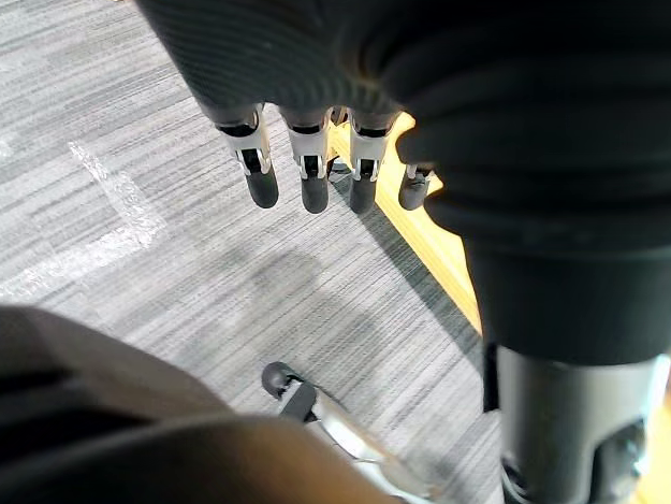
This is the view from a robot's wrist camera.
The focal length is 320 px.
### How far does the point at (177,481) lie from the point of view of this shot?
Approximately 6.8 centimetres.

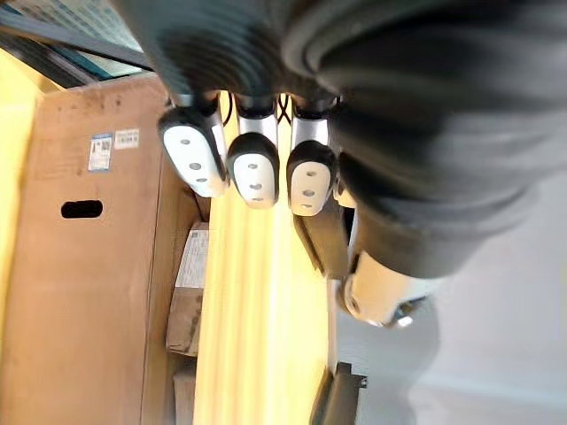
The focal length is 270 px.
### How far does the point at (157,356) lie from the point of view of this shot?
Approximately 34.0 centimetres.

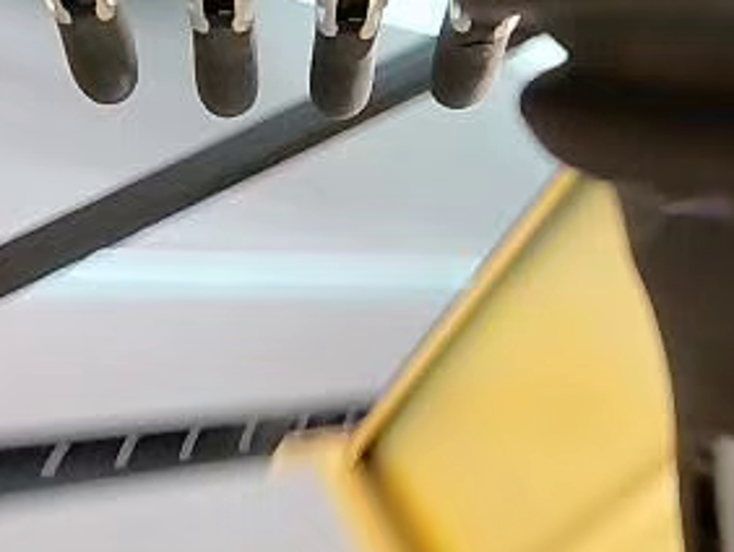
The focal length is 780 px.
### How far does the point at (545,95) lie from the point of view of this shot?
Approximately 6.7 centimetres.

